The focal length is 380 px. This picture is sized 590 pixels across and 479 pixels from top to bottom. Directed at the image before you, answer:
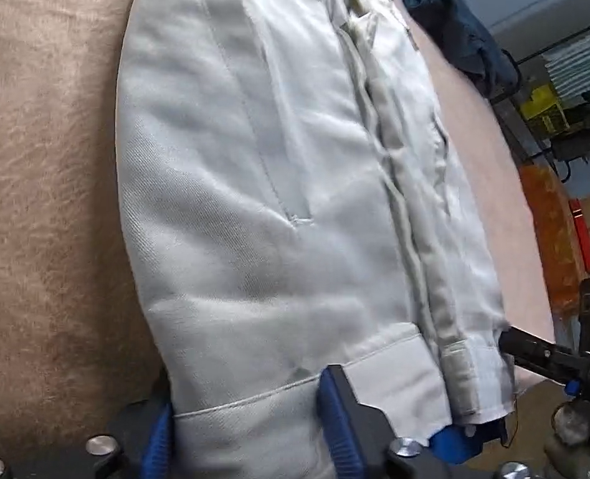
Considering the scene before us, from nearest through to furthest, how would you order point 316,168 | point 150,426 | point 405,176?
point 150,426, point 316,168, point 405,176

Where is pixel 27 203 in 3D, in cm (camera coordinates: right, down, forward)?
(-9.6, -1.6, 11.7)

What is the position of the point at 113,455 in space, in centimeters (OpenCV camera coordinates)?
(-3.8, 4.6, 6.7)

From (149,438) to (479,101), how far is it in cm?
74.0

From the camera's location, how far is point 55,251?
0.390 feet

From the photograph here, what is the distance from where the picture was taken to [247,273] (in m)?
0.13

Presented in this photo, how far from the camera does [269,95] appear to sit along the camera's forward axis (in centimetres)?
15.7

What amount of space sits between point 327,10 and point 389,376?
0.27 m

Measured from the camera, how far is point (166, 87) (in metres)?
0.13

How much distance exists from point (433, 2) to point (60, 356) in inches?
26.12

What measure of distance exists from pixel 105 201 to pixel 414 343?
0.15 metres

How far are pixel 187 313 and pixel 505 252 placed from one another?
1.522 ft

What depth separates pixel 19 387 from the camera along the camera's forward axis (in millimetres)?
97

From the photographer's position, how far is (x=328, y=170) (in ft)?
0.61

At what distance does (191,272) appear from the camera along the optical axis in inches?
4.56

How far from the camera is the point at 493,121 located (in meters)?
0.67

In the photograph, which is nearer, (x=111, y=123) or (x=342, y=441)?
(x=342, y=441)

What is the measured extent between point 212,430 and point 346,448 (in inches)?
1.51

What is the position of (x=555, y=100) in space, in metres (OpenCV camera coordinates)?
(1.750, -0.962, 2.046)

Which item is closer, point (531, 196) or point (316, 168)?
point (316, 168)

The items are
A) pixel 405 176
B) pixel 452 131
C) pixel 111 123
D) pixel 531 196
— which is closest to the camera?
pixel 111 123

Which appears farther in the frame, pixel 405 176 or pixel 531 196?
pixel 531 196

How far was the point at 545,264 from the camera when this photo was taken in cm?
167.6
